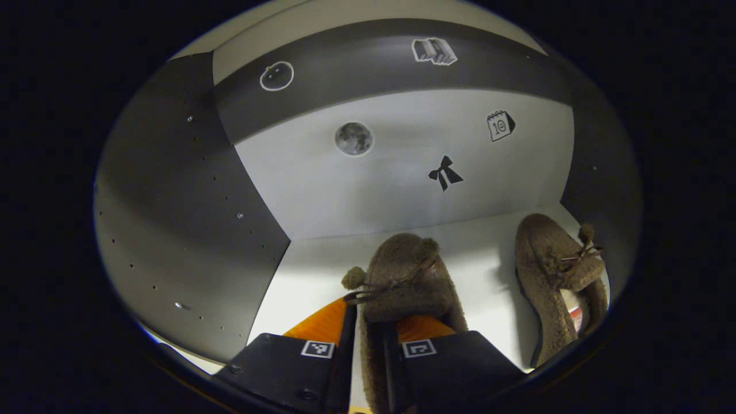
1. From the camera, how far is pixel column 480, row 233?
21.8 cm.
2. For this image, determine the depth of pixel column 371, row 152.
18.9 cm.
3. Which of pixel column 221, row 230 and pixel column 489, row 324 is at the front, depth-wise?
Pixel column 489, row 324.
4. Distance of pixel column 394, row 118 relative to pixel column 221, row 230?
23.5 cm.
5. Which is more close to camera, pixel column 394, row 118 or pixel column 242, row 199?
Pixel column 394, row 118.
6. What's the camera's distance to pixel column 483, row 100?
13.3 cm.
